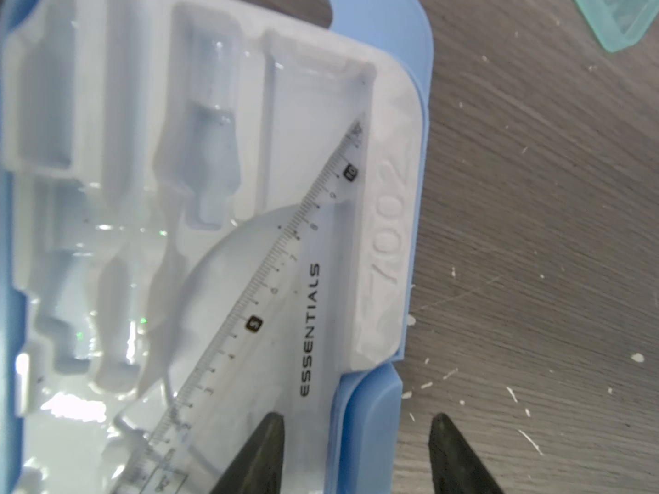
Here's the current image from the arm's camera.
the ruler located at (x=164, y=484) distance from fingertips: 0.057 m.
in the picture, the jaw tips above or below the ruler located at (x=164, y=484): Above.
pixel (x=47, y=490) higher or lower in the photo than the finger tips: Lower.
